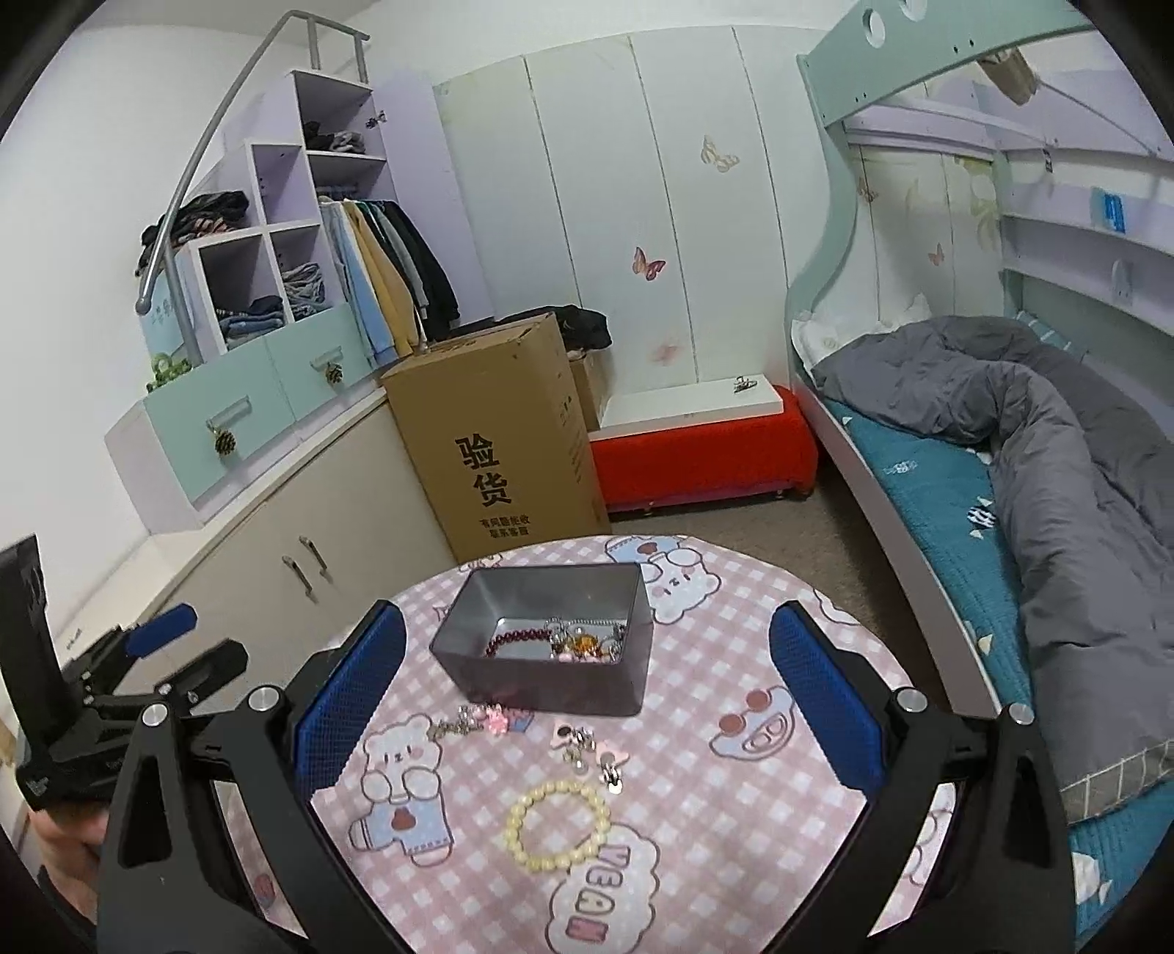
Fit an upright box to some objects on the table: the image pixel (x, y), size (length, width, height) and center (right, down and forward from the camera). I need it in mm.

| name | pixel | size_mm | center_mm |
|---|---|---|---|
| gray plastic box | [491, 602] | [156, 102, 65] | [-30, 122, 325] |

